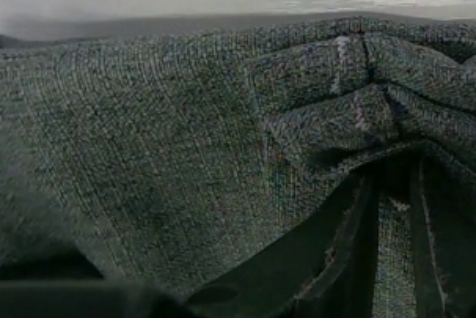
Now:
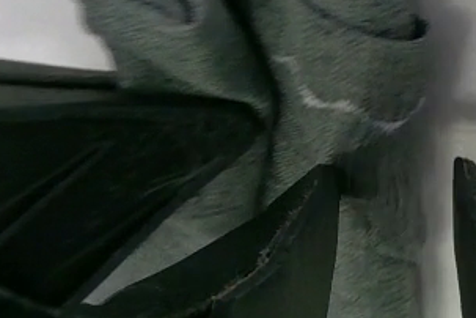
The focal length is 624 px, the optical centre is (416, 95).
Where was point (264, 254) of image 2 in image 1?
on the gripper
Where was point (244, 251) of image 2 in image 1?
on the gripper
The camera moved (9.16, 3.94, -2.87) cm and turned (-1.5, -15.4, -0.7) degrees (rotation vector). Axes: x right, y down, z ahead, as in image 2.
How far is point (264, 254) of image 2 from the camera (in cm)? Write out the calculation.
In image 1: it moves with the camera, so can't triangulate
Estimated depth ≈ 9.0 cm
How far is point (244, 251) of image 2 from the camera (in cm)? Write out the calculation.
In image 1: it moves with the camera, so can't triangulate
Estimated depth ≈ 9.1 cm
